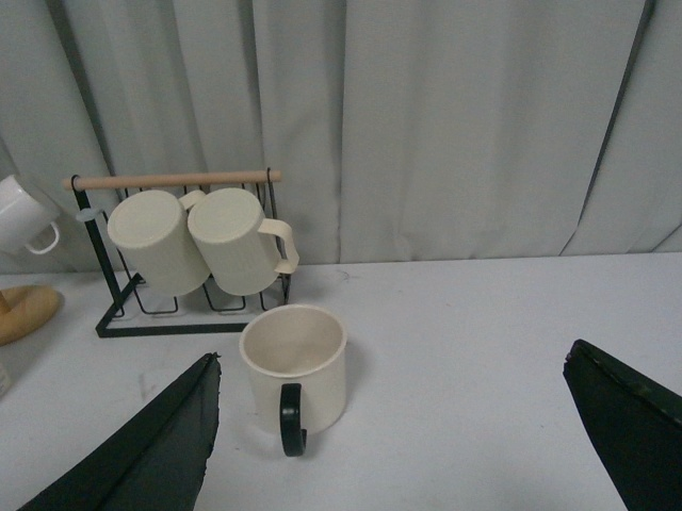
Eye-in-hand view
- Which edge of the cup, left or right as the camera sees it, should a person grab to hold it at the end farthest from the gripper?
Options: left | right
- left
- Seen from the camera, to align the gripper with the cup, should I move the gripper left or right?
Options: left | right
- left
